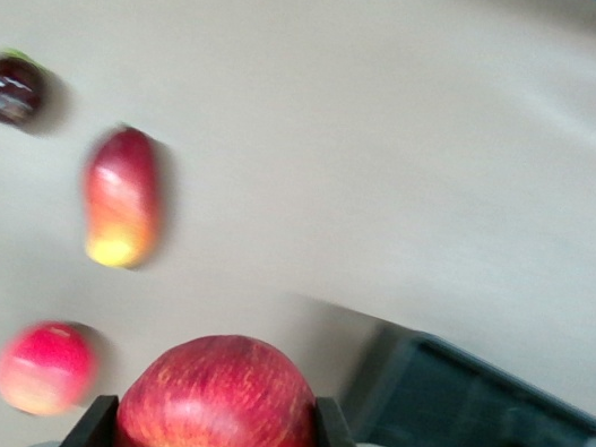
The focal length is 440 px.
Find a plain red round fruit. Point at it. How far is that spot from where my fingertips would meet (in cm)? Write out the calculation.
Where the fingertips would meet: pixel (215, 428), depth ≈ 16.4 cm
Plain red round fruit: pixel (46, 367), depth ≈ 36.7 cm
Ahead = object depth - fingertip depth = 36.7 - 16.4 = 20.3 cm
Right of the fingertips ≈ -15.5 cm
Down from the fingertips ≈ 2.6 cm
Straight-line distance = √(ahead² + right² + down²) = √(20.3² + (-15.5)² + 2.6²) = 25.7 cm
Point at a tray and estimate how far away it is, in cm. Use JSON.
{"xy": [445, 400], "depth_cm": 40.7}
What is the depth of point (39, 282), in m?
0.424
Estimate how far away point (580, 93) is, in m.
0.385
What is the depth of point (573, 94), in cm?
38.6
